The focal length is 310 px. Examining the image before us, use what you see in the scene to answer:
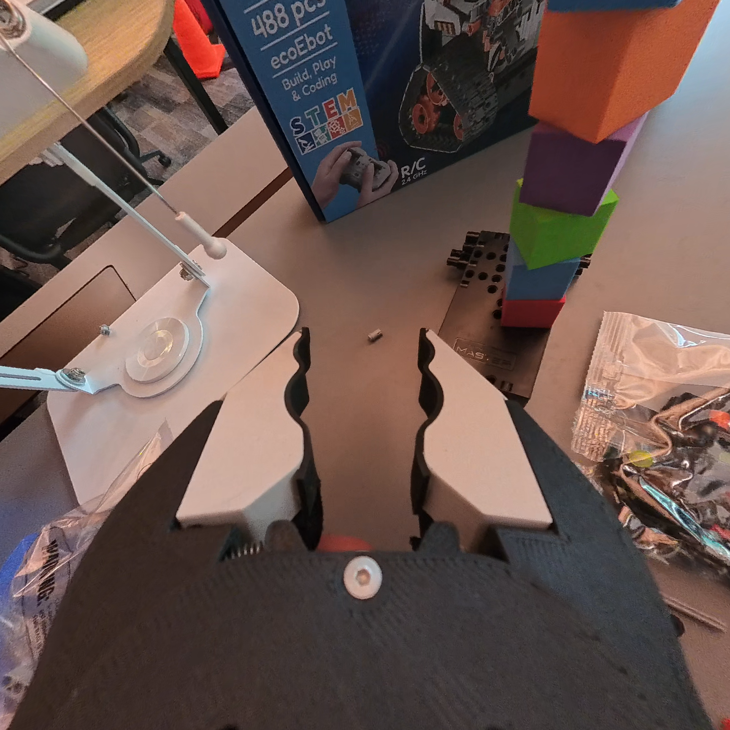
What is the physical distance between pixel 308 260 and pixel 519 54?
20.4 centimetres

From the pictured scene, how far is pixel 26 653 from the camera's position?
171 millimetres

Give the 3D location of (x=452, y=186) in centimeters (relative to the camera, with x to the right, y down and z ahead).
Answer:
(7.4, -15.1, 25.9)

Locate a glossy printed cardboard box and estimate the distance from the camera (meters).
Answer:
(355, 91), 0.196 meters

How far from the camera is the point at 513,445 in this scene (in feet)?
0.253

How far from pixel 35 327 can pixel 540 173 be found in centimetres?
49.5

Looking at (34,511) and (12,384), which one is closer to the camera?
(12,384)

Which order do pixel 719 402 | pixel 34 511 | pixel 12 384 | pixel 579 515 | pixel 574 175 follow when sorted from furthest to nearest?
pixel 34 511 > pixel 12 384 > pixel 719 402 > pixel 574 175 > pixel 579 515

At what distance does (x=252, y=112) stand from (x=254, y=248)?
250 mm

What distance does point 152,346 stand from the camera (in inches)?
10.33

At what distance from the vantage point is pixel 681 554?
5.15 inches

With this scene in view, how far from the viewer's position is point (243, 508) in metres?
0.063

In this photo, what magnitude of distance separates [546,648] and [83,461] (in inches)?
12.82

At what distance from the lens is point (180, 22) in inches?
87.87

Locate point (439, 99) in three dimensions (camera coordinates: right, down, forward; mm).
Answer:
(53, -188, 216)

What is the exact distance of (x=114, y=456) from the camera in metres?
0.239

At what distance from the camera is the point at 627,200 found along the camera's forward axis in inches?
8.27

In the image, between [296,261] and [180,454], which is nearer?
[180,454]
